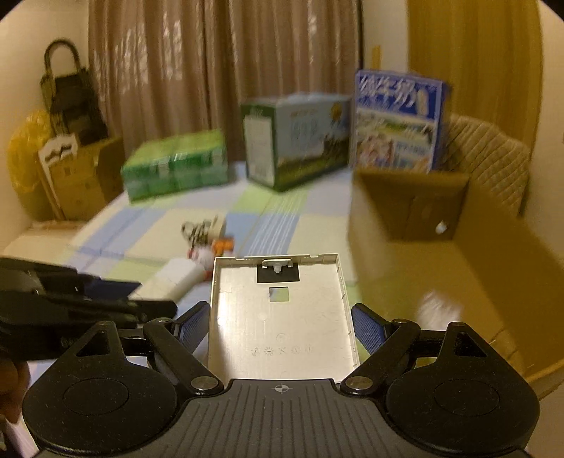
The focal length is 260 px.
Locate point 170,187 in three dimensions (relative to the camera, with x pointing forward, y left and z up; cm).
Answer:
(59.5, 26.9, 13.9)

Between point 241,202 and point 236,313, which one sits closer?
point 236,313

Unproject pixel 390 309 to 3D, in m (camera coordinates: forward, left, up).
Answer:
(0.194, -0.088, -0.052)

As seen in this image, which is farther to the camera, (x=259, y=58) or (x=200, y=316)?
(x=259, y=58)

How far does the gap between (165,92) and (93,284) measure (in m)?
1.665

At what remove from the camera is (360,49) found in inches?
42.08

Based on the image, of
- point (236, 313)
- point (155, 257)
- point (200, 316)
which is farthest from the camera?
point (155, 257)

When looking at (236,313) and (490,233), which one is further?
(490,233)

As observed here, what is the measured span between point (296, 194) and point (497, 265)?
42.9 cm

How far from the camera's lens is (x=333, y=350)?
0.129 metres

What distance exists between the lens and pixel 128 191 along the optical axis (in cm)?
56.8

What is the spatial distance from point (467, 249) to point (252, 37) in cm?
150.9

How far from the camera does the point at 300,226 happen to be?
47.8 cm

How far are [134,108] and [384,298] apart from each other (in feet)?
6.292

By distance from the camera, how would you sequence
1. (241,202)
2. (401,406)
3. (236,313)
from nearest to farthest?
1. (401,406)
2. (236,313)
3. (241,202)

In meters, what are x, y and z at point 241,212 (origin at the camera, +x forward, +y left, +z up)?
(0.525, 0.080, 0.063)

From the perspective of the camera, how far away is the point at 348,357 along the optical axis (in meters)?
0.126

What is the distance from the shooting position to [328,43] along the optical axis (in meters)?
1.119

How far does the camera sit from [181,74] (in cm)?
129.2

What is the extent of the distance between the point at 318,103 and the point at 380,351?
0.590 m

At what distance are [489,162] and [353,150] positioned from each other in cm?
40.9

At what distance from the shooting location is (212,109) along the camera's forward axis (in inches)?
53.41

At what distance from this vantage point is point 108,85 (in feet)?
4.437
